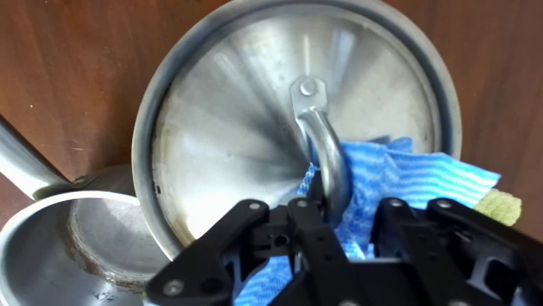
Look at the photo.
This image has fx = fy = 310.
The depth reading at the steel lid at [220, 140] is 17.9 cm.
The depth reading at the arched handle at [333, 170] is 14.2 cm.
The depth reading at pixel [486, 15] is 25.1 cm.
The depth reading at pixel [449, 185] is 15.5 cm.
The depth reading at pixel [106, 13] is 23.8 cm.
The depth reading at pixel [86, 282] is 27.8 cm.
